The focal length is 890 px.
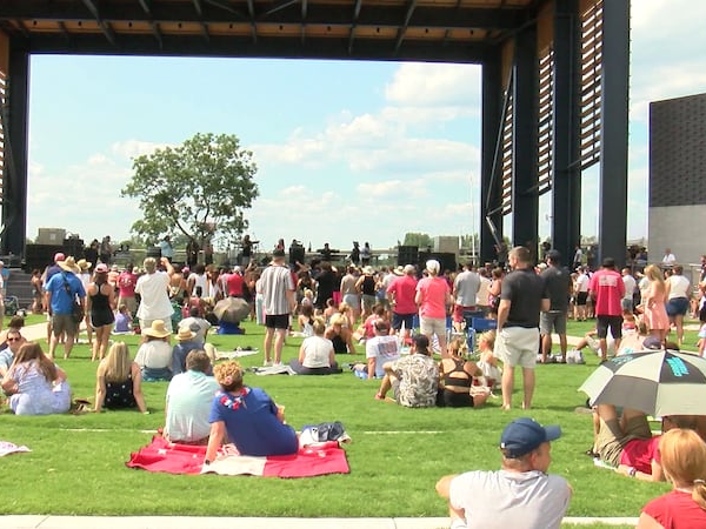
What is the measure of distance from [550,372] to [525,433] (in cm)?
963

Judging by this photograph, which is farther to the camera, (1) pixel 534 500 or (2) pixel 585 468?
(2) pixel 585 468

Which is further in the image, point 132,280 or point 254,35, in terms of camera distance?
point 254,35

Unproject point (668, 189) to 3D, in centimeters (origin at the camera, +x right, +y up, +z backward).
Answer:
(1254, 297, -3592)

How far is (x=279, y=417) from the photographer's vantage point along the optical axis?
7374 millimetres

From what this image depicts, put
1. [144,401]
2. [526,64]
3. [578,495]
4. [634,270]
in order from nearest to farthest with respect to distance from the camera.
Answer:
1. [578,495]
2. [144,401]
3. [634,270]
4. [526,64]

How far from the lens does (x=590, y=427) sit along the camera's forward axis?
28.9 ft

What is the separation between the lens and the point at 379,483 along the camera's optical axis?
639 cm

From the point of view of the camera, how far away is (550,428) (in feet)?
14.0

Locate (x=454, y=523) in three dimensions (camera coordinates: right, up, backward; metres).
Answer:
(0.48, -1.22, -4.22)

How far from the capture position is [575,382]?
1224cm

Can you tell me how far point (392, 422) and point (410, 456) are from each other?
155 cm

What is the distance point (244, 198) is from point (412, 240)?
19192 millimetres

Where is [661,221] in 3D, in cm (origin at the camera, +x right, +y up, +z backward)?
(1240, 173, -3632)

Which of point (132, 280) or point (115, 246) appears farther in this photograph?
point (115, 246)

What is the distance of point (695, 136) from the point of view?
114 feet

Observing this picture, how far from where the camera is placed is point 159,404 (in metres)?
9.86

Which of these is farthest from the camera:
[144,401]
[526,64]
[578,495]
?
[526,64]

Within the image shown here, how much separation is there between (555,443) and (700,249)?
29.0 m

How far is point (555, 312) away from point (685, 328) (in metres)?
8.75

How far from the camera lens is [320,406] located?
9986mm

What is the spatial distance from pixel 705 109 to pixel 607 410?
29.9 m

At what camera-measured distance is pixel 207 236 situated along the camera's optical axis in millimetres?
49687
